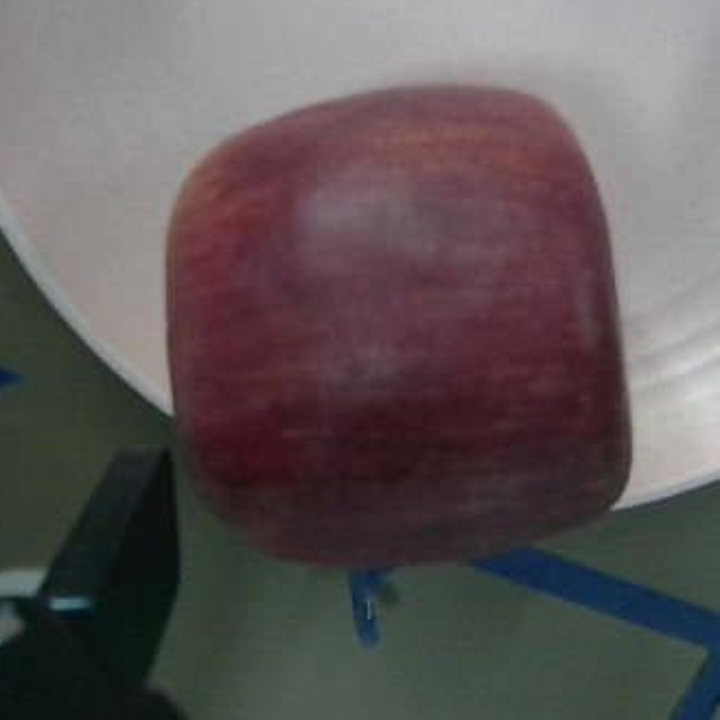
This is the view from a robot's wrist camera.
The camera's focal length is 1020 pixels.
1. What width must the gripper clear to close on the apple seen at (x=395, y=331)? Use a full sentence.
The breadth of the apple seen at (x=395, y=331) is about 2.5 inches.
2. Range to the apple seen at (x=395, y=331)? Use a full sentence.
The estimated depth of the apple seen at (x=395, y=331) from the camera is 5.4 inches.
